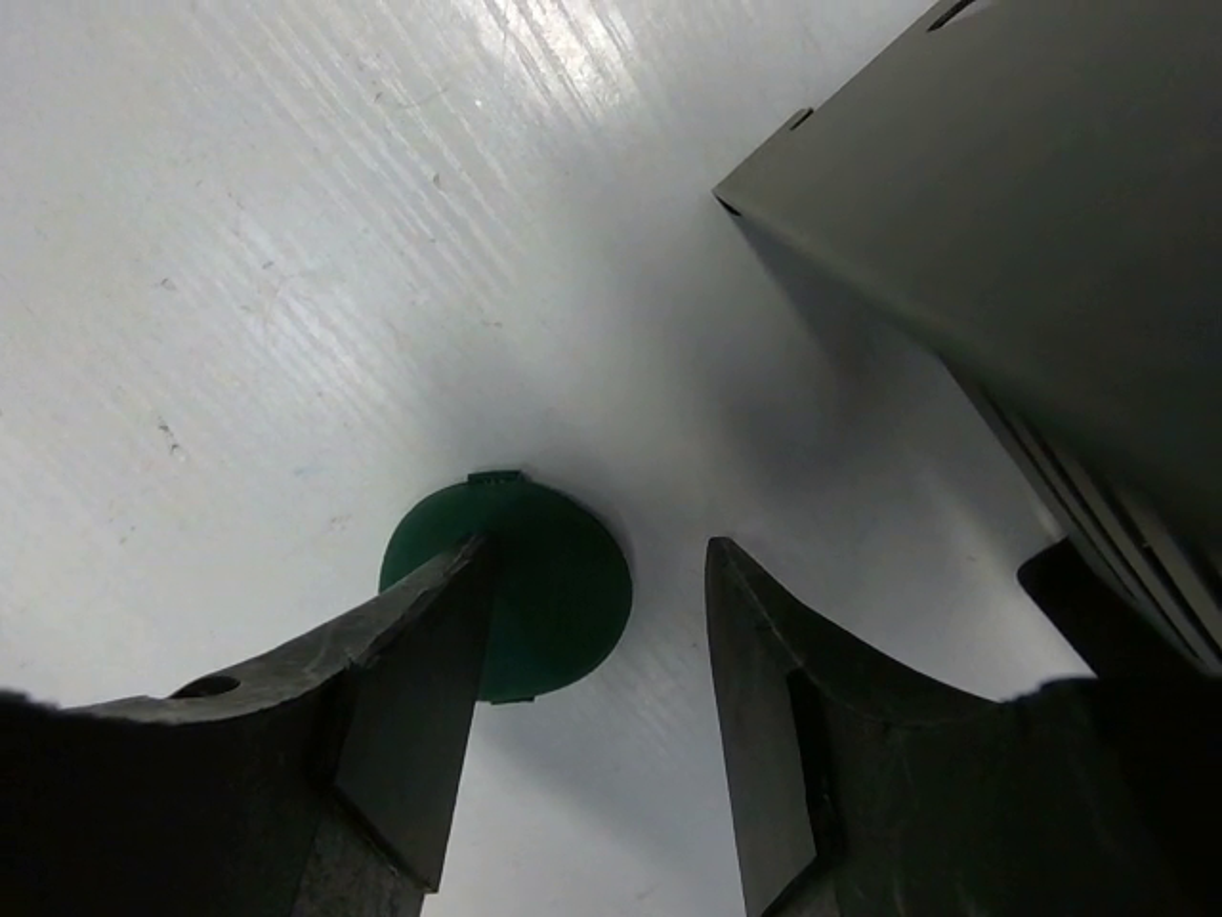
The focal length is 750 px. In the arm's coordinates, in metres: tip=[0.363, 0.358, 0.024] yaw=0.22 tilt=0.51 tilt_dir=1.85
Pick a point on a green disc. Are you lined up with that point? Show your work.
Green disc: at (562, 581)
Going straight down, the gripper lands at: (599, 543)
Error right in the picture ≈ -0.007 m
Error up in the picture ≈ -0.009 m
Picture right, in the arm's axes = (cos(yaw), sin(yaw)) = (cos(0.22), sin(0.22)) = (0.976, 0.218)
Picture up, in the arm's axes = (-sin(yaw), cos(yaw)) = (-0.218, 0.976)
Move = error right * picture right + error up * picture up = -0.007 * (0.976, 0.218) + (-0.009) * (-0.218, 0.976) = (-0.005, -0.010) m
Target = tip + move = (0.363, 0.358) + (-0.005, -0.010) = (0.358, 0.348) m
Length of the move = sqrt((-0.005)^2 + (-0.010)^2) = 0.011 m
Lined up (within 0.02 m)? 0.011 < 0.02, so yes
